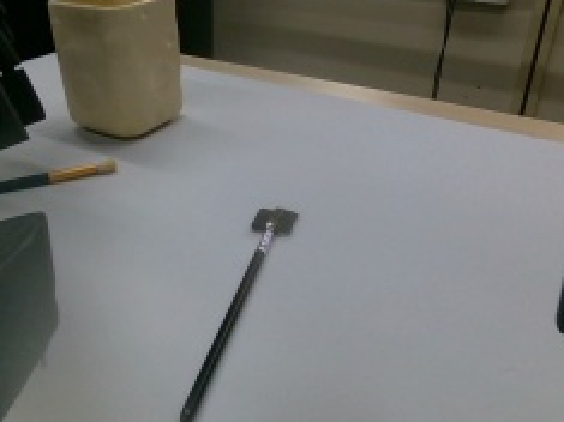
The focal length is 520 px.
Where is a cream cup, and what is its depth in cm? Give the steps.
Pixel: (116, 58)
Edges: (60, 69), (179, 55)
Apparent size = √((179 - 60)² + (69 - 55)²) = 120 px
Actual size ≈ 9.9 cm
Depth = focal length × actual size / apparent size = 520 × 9.9 / 120 = 42.9 cm
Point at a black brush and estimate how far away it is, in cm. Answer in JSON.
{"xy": [236, 310], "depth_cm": 25.7}
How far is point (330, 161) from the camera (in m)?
0.40
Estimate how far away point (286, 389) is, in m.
0.22
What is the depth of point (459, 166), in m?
0.39
